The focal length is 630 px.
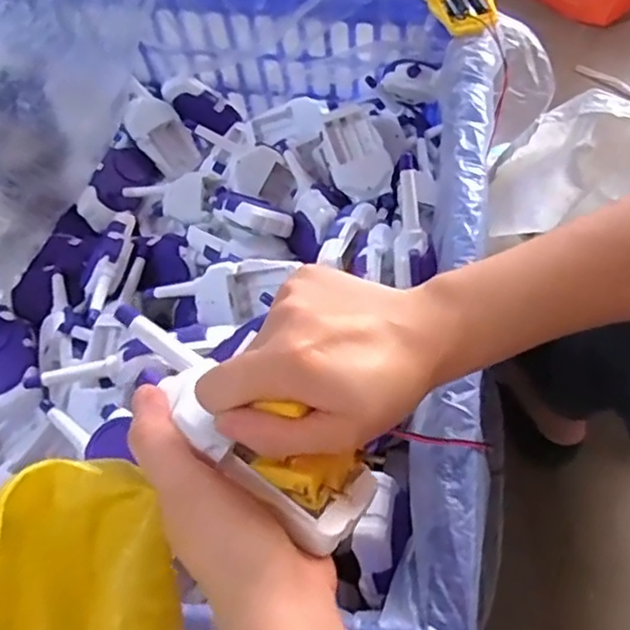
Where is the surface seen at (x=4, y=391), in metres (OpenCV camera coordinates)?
(-0.296, 0.067, 0.676)

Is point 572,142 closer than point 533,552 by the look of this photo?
Yes

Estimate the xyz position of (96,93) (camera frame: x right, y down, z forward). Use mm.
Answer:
(-273, -284, 807)

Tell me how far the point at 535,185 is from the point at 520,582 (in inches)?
18.58

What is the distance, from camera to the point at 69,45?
0.76 m

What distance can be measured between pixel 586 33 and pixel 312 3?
2.597 feet

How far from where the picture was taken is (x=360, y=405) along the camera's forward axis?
0.27m

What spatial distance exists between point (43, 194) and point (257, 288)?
298 mm

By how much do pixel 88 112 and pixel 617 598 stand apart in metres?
0.85

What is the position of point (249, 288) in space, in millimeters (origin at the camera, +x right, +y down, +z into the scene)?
(-55, -27, 577)

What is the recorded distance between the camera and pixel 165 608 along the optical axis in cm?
29.0

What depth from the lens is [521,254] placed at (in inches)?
11.84

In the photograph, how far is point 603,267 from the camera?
29.1 cm

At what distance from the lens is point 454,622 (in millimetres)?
352

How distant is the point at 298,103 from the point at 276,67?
5.2cm

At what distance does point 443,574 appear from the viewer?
36.3cm

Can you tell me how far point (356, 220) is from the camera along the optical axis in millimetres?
569

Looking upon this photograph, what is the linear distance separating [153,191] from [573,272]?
56.6 cm

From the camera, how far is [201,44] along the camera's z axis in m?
0.73

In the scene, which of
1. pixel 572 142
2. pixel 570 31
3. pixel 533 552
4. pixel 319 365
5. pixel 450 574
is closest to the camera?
pixel 319 365

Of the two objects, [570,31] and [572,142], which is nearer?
[572,142]

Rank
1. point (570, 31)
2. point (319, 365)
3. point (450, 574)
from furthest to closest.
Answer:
point (570, 31), point (450, 574), point (319, 365)

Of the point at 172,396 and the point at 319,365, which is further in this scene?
the point at 172,396
